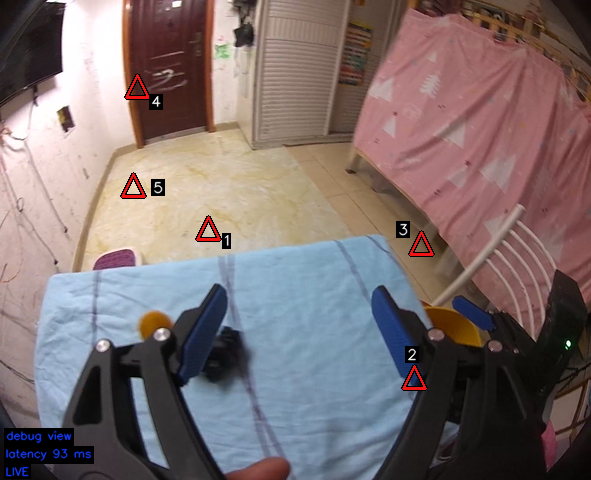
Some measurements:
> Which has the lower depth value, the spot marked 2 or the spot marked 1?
spot marked 2
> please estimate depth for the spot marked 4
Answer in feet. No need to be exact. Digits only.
5
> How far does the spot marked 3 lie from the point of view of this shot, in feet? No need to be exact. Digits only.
5
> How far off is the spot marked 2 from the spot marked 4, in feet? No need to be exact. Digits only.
9
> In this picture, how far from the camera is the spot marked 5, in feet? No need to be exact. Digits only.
5
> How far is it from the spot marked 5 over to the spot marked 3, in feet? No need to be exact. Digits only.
8
